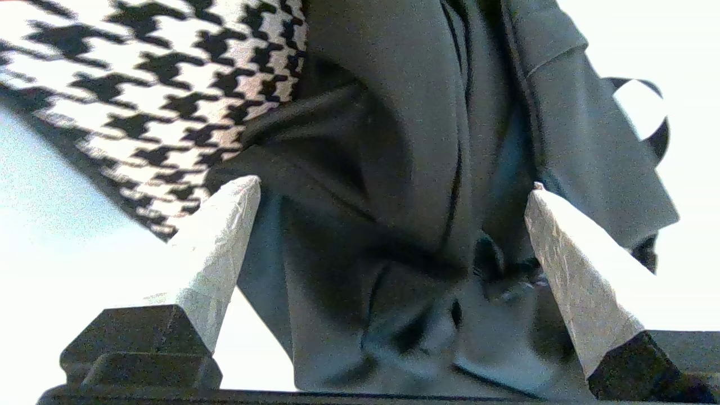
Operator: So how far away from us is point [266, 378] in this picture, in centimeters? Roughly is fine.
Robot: 25
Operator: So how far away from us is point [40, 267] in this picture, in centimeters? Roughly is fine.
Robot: 19
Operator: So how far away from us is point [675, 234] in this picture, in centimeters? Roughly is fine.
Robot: 33
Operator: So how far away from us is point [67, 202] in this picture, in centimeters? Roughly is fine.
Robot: 20
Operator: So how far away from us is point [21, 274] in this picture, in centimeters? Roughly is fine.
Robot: 19
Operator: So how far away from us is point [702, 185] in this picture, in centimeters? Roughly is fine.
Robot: 35
